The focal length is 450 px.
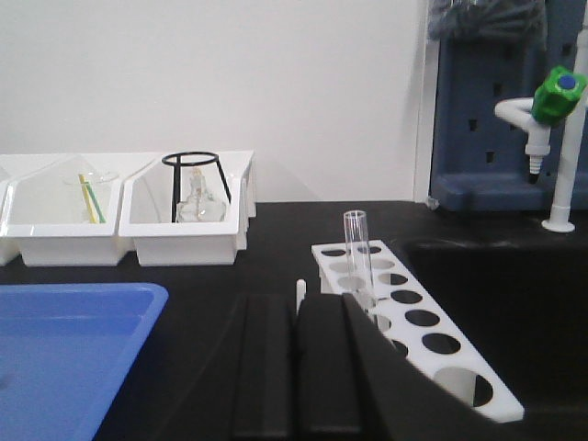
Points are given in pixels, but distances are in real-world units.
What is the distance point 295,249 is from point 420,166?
0.315m

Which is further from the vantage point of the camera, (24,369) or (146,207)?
(146,207)

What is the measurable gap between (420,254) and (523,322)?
0.150 m

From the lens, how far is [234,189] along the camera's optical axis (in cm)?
59.8

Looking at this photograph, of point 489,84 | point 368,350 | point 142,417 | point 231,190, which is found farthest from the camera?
point 489,84

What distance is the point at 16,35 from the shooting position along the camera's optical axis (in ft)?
2.580

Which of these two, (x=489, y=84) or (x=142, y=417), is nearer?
(x=142, y=417)

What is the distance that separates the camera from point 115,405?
374mm

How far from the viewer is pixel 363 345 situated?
3.56 inches

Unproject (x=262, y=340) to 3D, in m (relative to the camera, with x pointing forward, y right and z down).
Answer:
(0.093, -0.006, 0.027)

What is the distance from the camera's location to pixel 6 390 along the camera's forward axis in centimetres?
38.9

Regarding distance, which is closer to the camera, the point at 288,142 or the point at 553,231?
the point at 553,231

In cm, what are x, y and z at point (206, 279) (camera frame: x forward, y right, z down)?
(57.6, -11.1, 9.0)

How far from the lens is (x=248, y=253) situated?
64.6 cm

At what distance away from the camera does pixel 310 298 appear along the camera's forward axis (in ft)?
0.369

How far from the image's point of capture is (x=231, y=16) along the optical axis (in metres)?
0.765

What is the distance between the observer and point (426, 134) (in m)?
0.805

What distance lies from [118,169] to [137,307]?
0.369 m

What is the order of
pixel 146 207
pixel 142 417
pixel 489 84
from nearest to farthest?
pixel 142 417 < pixel 146 207 < pixel 489 84

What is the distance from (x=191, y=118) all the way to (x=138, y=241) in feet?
1.004

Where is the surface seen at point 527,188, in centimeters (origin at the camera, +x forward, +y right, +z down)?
(73.9, 37.8, -3.2)

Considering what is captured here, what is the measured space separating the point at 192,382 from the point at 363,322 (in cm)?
33.8

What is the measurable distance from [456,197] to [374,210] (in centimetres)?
13.9
